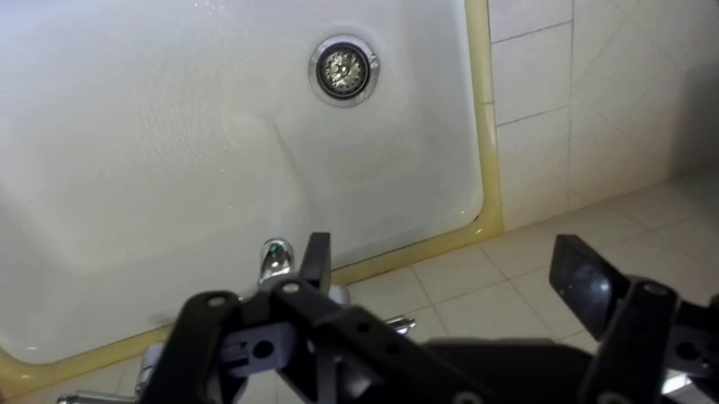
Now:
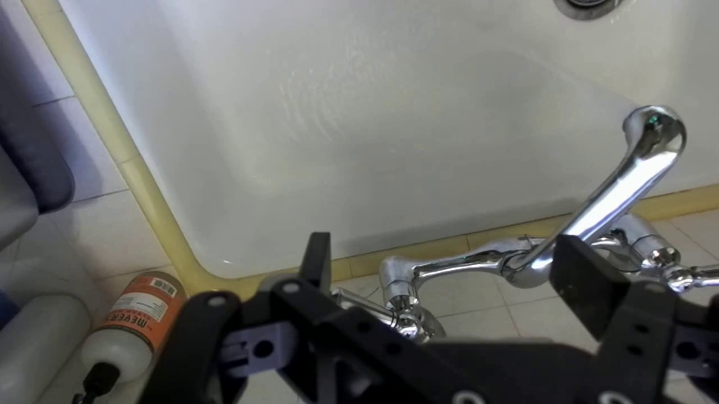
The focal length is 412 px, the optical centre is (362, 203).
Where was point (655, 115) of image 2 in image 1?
[275, 246]
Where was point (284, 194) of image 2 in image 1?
[105, 271]
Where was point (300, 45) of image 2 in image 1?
[96, 142]
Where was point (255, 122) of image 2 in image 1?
[65, 210]
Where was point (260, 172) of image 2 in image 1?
[79, 253]
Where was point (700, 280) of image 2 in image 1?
hidden
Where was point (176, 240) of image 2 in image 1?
out of view
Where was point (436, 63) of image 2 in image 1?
[228, 147]
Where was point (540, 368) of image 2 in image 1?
on the gripper
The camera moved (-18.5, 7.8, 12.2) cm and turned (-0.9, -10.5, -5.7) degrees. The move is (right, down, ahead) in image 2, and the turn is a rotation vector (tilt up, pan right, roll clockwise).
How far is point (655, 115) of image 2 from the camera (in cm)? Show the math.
Same point in image 1: (275, 246)
Lens distortion: small
Without the rotation = (275, 246) rotated by (0.9, 10.5, 5.7) degrees = (348, 234)
Shift in x = 348 - 655 = -307 px
Pixels from centre = 348 - 362 = -14 px
Depth = (focal length · move right - pixels from centre · move ahead) / shift = (412 · (-18.5) - (-14) · 12.2) / (-307) = (-7622 - (-170.8)) / (-307) = -7451.2 / (-307) = 24.3 cm
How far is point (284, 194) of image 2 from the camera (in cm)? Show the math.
Same point in image 1: (105, 271)
Lens distortion: small
Without the rotation = (105, 271) rotated by (0.9, 10.5, 5.7) degrees = (196, 239)
Shift in x = 196 - 284 = -88 px
Pixels from centre = 196 - 362 = -166 px
Depth = (focal length · move right - pixels from centre · move ahead) / shift = (412 · (-18.5) - (-166) · 12.2) / (-88) = (-7622 - (-2025.2)) / (-88) = -5596.8 / (-88) = 63.6 cm
